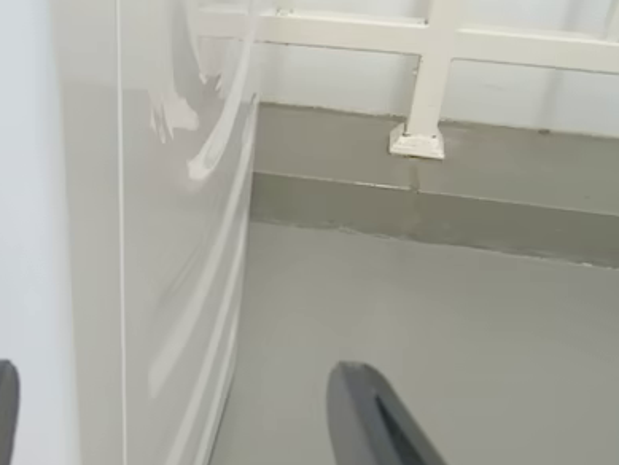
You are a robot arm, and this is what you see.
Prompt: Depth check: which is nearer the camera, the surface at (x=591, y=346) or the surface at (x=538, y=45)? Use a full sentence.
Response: In the depth comparison of the surface at (x=591, y=346) and the surface at (x=538, y=45), the closer one is the surface at (x=591, y=346).

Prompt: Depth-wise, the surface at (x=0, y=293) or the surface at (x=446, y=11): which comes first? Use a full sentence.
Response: Measured from the camera, the closer of the surface at (x=0, y=293) and the surface at (x=446, y=11) is the surface at (x=0, y=293).

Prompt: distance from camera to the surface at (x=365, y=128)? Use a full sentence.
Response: The photo places the surface at (x=365, y=128) at a depth of 50.0 inches.

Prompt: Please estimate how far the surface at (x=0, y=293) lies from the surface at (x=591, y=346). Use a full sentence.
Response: distance from the surface at (x=0, y=293) to the surface at (x=591, y=346) is roughly 33.0 inches

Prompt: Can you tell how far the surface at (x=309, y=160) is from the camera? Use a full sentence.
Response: The range from the camera to the surface at (x=309, y=160) is 45.2 inches.

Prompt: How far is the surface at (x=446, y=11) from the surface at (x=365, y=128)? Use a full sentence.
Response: The real-world distance between the surface at (x=446, y=11) and the surface at (x=365, y=128) is approximately 8.4 inches.

